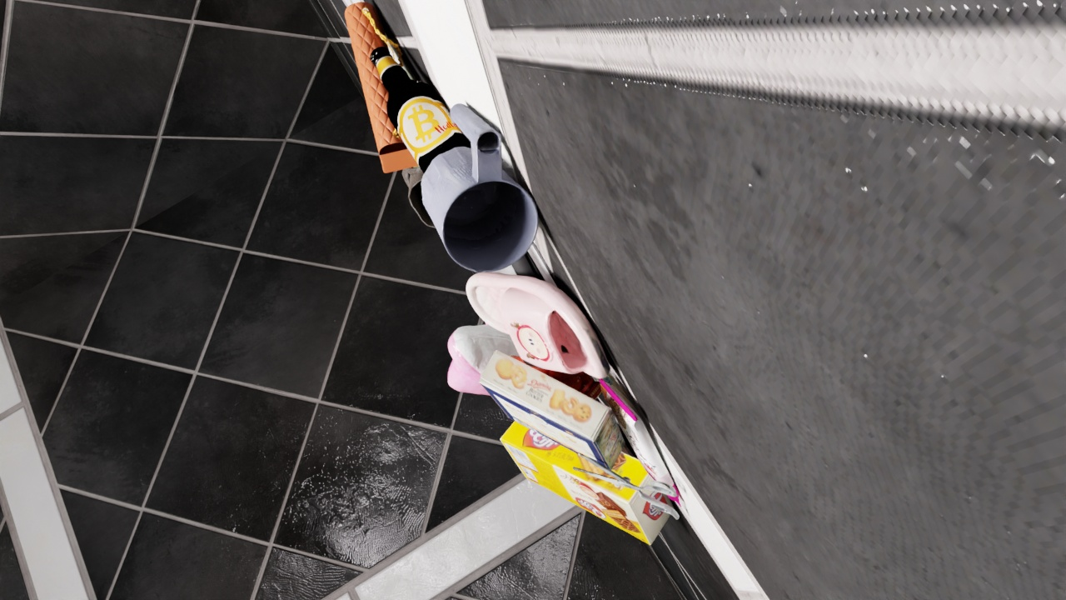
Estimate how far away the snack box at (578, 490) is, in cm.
104.2
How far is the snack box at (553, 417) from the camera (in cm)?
84.8
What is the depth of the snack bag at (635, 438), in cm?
83.5
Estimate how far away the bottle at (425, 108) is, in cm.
83.1
